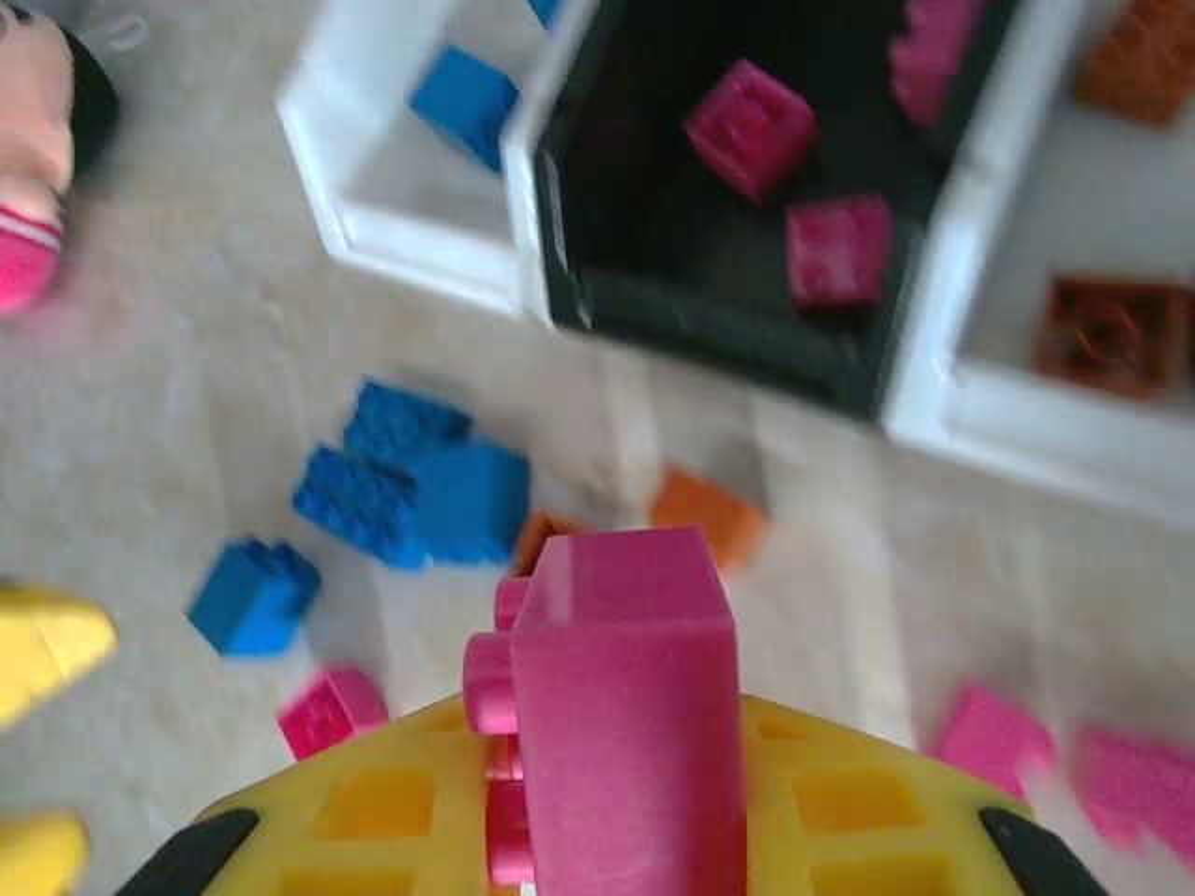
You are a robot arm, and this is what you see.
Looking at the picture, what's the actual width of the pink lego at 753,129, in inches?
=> 1.6in
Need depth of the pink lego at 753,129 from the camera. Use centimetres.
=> 25.9cm
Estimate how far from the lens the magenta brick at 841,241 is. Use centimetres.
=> 23.8cm
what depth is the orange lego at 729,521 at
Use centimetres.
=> 22.6cm
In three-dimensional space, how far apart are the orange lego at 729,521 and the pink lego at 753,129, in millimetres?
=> 140mm
